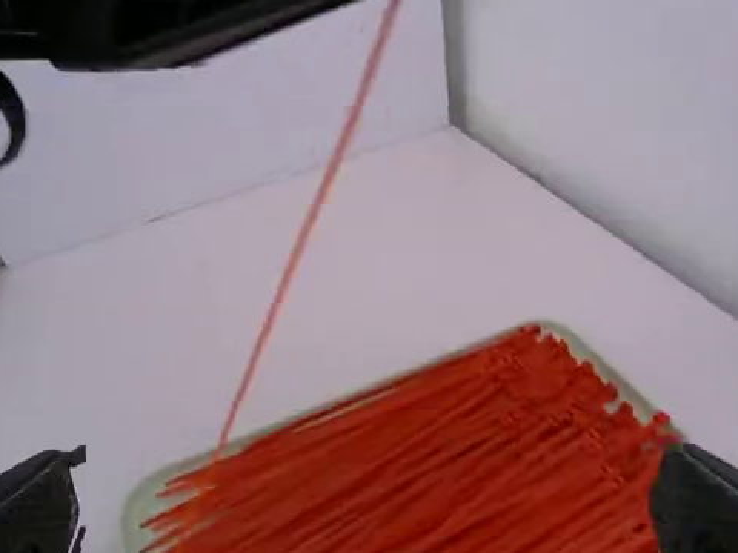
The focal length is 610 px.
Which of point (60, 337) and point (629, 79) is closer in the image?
point (629, 79)

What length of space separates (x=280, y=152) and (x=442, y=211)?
232 millimetres

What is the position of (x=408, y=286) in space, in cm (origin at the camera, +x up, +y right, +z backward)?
(-1.0, 3.8, -59.4)

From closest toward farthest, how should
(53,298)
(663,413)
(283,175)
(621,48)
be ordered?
(663,413) → (621,48) → (53,298) → (283,175)

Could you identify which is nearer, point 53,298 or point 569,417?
point 569,417

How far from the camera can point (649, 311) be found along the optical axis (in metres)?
0.53

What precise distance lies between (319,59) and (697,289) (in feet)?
1.62

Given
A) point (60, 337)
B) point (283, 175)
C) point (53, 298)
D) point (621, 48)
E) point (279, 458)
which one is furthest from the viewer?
point (283, 175)

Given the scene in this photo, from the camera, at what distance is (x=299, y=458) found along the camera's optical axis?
0.45 m

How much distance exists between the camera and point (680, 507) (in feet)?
0.29

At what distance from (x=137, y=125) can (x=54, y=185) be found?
119 millimetres

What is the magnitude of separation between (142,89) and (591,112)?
0.49 m

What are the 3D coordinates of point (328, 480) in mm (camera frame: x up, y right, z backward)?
(-143, -29, -428)

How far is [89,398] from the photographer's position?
527 mm

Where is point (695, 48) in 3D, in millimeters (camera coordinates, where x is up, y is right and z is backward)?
(184, 263, -479)

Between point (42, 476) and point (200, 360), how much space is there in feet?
1.56

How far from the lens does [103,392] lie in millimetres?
532

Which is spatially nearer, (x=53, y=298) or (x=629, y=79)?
(x=629, y=79)

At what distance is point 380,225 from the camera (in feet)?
2.25

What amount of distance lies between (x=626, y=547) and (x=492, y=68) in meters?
0.59

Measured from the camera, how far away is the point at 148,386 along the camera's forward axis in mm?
531

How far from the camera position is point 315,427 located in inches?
18.39

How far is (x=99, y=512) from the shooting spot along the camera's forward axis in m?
0.44
